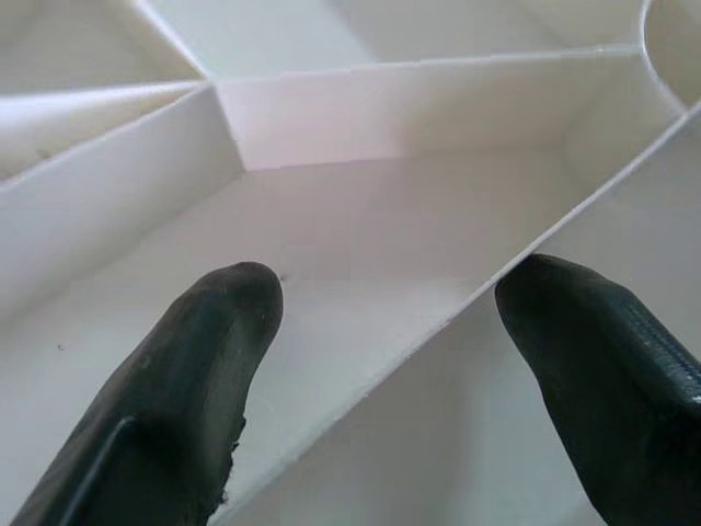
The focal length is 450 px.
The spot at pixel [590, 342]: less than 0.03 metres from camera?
Nope
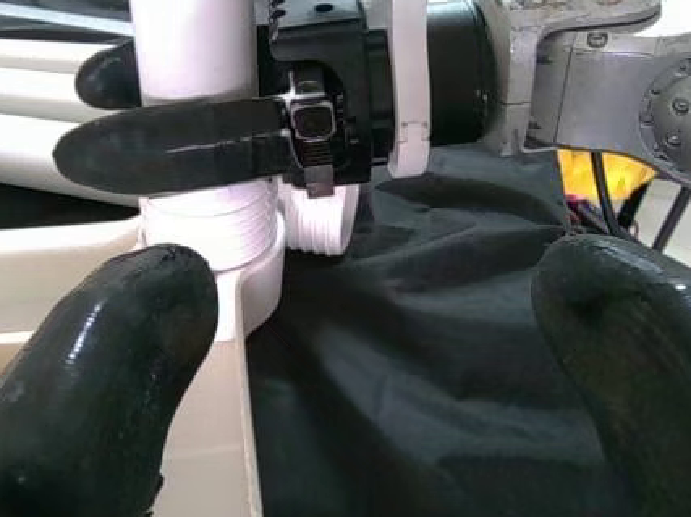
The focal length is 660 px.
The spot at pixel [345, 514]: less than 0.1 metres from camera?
Nope
